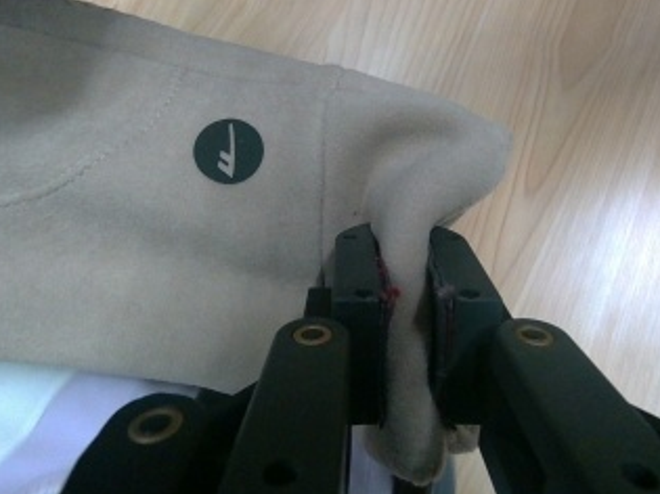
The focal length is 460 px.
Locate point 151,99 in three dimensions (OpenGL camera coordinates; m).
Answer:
(-0.062, 0.052, -0.162)

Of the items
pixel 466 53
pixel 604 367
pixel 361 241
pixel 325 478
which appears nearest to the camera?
pixel 325 478

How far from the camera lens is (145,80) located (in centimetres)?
16.4

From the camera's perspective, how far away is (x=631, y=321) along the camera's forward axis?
186 mm

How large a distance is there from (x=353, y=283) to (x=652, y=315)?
0.168m

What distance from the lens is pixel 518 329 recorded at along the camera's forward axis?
72 mm

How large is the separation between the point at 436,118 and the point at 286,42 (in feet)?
0.562

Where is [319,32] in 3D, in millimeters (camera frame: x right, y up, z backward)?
(-6, 123, -261)

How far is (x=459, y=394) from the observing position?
80 millimetres

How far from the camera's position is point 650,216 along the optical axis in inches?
7.65

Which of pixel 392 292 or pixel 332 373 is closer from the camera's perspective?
pixel 332 373

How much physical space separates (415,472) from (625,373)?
0.491ft

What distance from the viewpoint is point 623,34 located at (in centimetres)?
21.7

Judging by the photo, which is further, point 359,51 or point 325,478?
point 359,51

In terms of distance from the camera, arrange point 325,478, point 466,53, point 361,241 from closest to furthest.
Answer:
1. point 325,478
2. point 361,241
3. point 466,53

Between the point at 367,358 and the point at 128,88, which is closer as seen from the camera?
the point at 367,358

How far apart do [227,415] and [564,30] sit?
0.815ft

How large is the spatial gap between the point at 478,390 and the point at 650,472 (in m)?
0.034

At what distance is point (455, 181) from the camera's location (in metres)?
0.110

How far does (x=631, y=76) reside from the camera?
211 millimetres

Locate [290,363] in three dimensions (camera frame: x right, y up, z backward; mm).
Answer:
(-6, -17, -67)

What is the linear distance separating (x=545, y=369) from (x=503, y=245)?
6.07 inches

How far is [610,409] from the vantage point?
0.054 m
